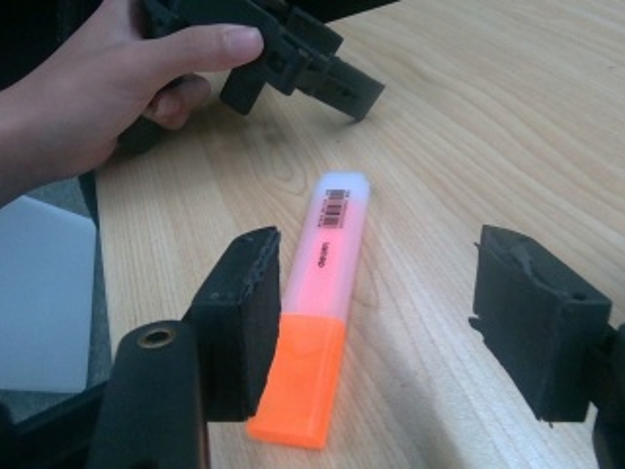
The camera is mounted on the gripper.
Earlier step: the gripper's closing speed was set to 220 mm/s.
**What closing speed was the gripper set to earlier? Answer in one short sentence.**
The gripper's closing speed was set to 220 mm/s.

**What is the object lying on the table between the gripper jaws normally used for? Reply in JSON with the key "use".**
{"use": "highlighting text"}

**Calculate the distance from the orange marker located at 321,315 to the spot at 166,425. Report lengths in m. No need to be exact.**
0.10

**If you stretched a string from the spot at 166,296 straight to the spot at 532,182, how long would it be, in m? No need to be exact.**
0.17

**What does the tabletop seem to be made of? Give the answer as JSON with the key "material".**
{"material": "wood or wood-effect laminate"}

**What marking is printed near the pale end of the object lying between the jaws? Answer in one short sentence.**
A barcode is printed near its pale end.

**Depth of the orange marker located at 321,315 from the viewer, in m? No need to be exact.**
0.15

